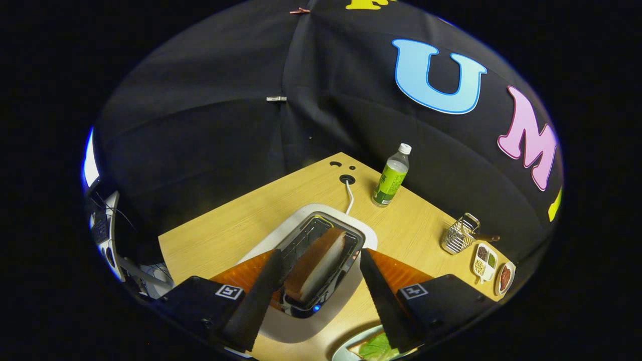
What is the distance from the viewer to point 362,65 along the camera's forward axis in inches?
18.18

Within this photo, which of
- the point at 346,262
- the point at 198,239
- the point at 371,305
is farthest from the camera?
the point at 198,239

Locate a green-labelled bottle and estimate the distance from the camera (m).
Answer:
(391, 175), 0.408 m

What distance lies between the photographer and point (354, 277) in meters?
0.15

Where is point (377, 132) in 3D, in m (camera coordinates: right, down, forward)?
(0.204, -0.248, 0.591)

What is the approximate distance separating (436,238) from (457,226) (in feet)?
0.26

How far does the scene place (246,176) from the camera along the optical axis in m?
0.74

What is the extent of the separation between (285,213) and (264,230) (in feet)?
0.25

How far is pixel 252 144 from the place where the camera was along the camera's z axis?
0.68m

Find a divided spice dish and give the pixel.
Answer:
(484, 261)

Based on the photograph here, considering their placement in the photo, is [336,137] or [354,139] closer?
[354,139]

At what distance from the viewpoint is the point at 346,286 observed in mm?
142

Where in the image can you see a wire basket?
(459, 234)

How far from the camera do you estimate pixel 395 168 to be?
0.39 m

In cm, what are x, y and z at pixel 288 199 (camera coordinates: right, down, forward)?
(-10.2, 4.0, 44.7)

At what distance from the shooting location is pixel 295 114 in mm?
751

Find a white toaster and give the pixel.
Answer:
(321, 320)

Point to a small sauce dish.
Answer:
(505,277)

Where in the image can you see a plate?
[343,352]

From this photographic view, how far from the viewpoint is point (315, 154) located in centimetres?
88.0

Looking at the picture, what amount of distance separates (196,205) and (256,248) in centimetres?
64.9

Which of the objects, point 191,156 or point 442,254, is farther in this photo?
point 191,156

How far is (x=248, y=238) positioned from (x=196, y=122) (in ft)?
1.71
